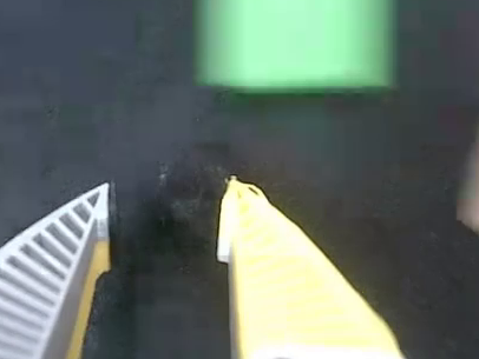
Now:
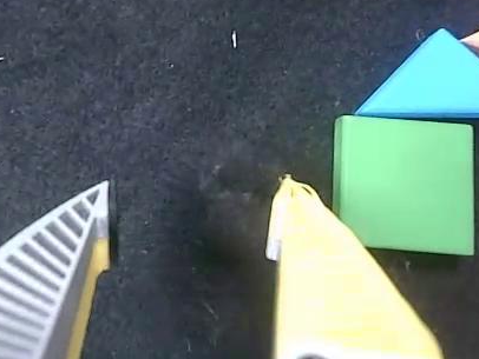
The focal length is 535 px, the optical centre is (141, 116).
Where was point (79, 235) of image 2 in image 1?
on the gripper
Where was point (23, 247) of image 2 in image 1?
on the gripper
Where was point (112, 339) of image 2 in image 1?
out of view
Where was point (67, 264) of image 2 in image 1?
on the gripper
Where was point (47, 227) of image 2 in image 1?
on the gripper
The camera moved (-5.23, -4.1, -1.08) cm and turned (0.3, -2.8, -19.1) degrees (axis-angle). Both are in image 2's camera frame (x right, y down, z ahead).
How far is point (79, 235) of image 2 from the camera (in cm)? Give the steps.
Same point in image 1: it moves with the camera, so can't triangulate
Estimated depth ≈ 10.8 cm
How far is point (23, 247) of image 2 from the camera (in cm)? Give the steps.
Same point in image 1: it moves with the camera, so can't triangulate
Estimated depth ≈ 10.2 cm
